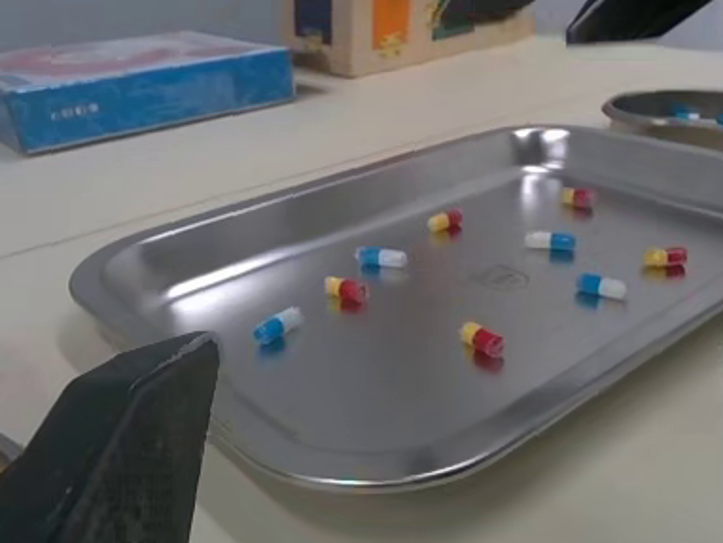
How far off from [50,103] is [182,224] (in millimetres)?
273

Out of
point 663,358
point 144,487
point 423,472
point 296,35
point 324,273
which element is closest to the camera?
point 144,487

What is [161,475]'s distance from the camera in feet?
0.262

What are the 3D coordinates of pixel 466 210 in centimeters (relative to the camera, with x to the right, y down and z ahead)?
(5.5, -3.1, 38.7)

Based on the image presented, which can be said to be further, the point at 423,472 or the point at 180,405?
the point at 423,472

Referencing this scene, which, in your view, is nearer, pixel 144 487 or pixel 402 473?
pixel 144 487

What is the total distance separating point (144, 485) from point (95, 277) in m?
0.233

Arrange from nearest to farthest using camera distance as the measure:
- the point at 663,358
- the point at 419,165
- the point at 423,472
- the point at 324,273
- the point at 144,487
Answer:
the point at 144,487, the point at 423,472, the point at 663,358, the point at 324,273, the point at 419,165

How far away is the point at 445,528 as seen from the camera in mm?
184

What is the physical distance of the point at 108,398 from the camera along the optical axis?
7.5cm

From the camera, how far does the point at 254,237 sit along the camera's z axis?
34.6 cm

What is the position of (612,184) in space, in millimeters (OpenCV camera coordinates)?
(137, -48, 401)

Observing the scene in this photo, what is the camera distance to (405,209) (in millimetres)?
391

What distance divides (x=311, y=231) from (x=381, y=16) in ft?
1.439

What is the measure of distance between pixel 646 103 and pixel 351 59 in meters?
0.318

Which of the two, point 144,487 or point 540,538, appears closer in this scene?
point 144,487

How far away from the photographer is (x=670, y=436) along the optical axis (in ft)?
0.680

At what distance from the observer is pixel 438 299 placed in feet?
0.984

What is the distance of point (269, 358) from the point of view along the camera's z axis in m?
0.267

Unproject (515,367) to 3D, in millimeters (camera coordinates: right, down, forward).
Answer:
(52, 33, 249)

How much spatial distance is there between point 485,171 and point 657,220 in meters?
0.106

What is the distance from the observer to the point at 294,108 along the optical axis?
638 millimetres

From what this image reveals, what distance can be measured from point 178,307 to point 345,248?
0.084 meters
